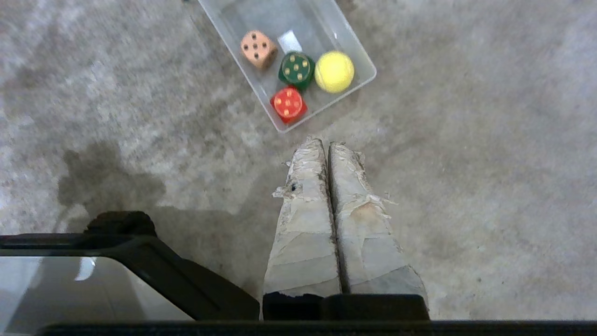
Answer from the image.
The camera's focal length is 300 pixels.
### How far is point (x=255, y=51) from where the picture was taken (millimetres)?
490 mm, roughly.

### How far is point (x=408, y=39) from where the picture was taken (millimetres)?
About 527 mm from the camera.

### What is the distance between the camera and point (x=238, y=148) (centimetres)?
Its depth is about 55.5 cm.

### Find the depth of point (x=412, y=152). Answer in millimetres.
Depth: 540 mm.

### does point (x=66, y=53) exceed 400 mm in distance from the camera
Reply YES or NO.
YES

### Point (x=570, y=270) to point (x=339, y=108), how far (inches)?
I'd say 21.1 in.

